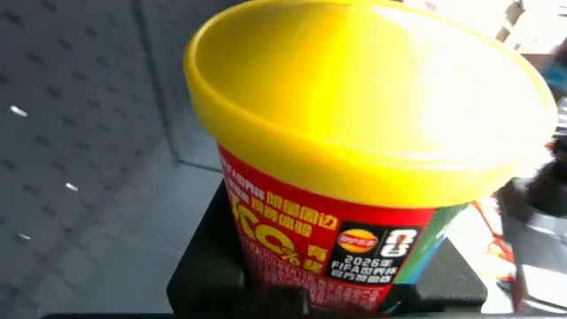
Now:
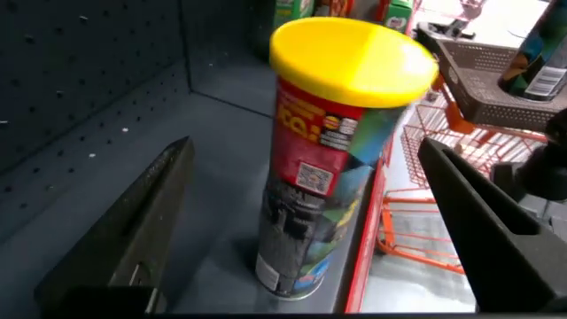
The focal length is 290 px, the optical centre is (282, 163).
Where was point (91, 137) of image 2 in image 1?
[68, 265]
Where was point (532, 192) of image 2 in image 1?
[547, 213]
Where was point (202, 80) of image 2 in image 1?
[188, 146]
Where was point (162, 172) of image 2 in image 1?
on the gripper
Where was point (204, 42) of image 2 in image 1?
[185, 106]
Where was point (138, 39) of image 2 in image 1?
[111, 131]
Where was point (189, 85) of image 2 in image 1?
[174, 156]
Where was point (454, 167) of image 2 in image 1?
on the gripper
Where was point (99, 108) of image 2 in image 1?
[73, 228]
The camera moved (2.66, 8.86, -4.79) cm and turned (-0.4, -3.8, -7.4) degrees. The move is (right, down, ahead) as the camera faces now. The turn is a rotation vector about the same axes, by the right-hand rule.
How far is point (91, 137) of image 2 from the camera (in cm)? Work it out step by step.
Same point in image 1: (68, 265)
Lens distortion: small
Corrected for the turn = (68, 265) rotated by (0.4, 3.8, 7.4) degrees = (86, 232)
Shift in y = 232 - 137 = 95 px
Pixels from centre = 232 - 163 = 69 px
Depth = (focal length * move down - pixels from centre * move ahead) / shift = (290 * 8.86 - 69 * (-4.79)) / 95 = (2569.4 - (-330.51)) / 95 = 2899.91 / 95 = 30.5 cm
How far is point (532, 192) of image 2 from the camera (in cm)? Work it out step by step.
Same point in image 1: (547, 213)
Lens distortion: small
Corrected for the turn = (547, 213) rotated by (0.4, 3.8, 7.4) degrees = (575, 251)
Shift in y = 251 - 192 = 59 px
Pixels from centre = 251 - 163 = 88 px
Depth = (focal length * move down - pixels from centre * move ahead) / shift = (290 * 8.86 - 88 * (-4.79)) / 59 = (2569.4 - (-421.52)) / 59 = 2990.92 / 59 = 50.7 cm
